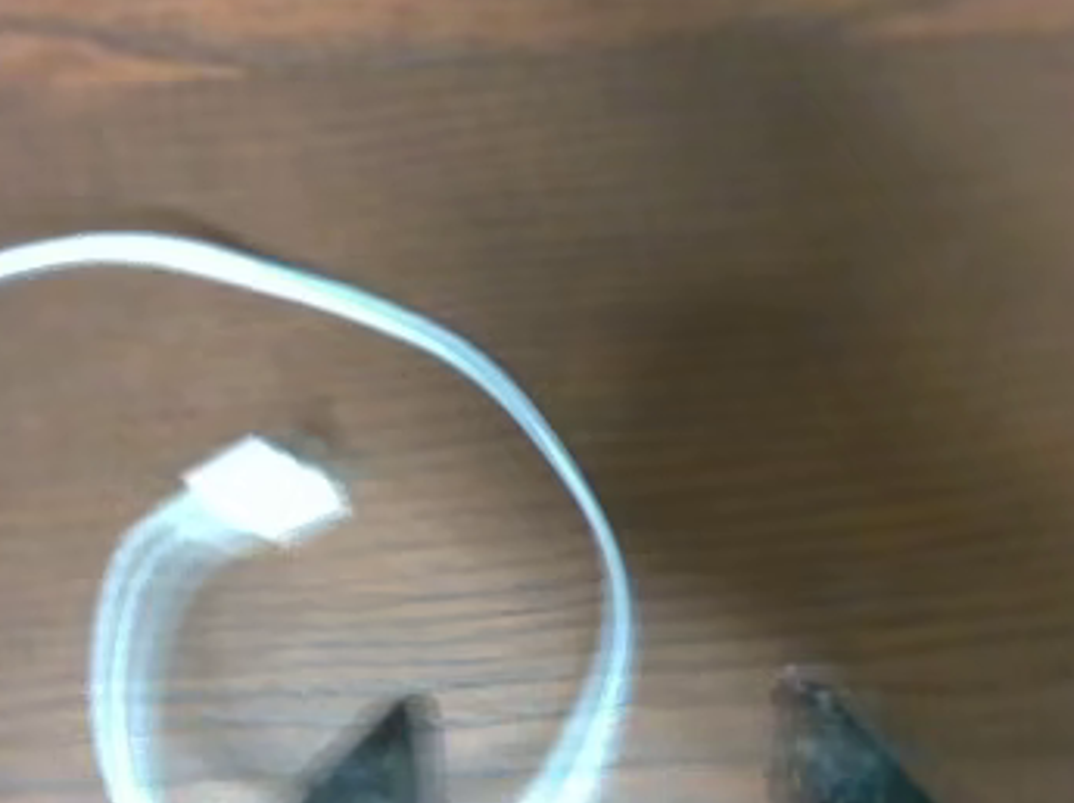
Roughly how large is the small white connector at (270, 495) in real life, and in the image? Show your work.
True span ≈ 2.9 cm
Opposite edges: (206, 463), (328, 524)
Span in the image = √((328 - 206)² + (524 - 463)²) = 136 px
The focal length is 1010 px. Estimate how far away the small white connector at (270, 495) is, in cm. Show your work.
Distance from the camera = focal length · true span / span in the image = 1010 · 2.9 / 136 = 21.5 cm
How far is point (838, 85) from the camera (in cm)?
23.4
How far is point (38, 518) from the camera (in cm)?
21.0
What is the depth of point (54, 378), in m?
0.21
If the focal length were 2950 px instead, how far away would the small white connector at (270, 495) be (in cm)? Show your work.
Distance from the camera = focal length · true span / span in the image = 2950 · 2.9 / 136 = 62.9 cm
